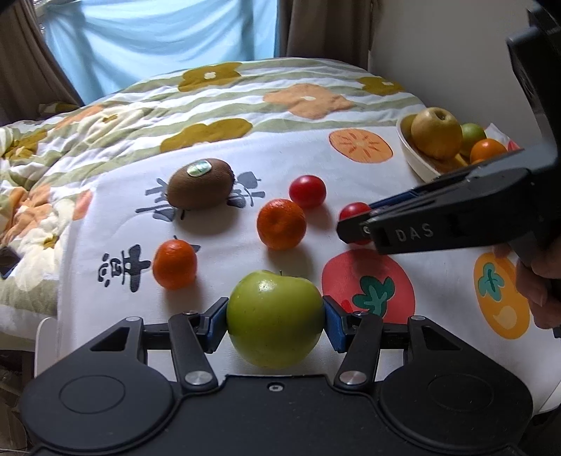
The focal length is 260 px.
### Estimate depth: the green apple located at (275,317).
About 114 millimeters

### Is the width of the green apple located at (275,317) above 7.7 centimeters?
No

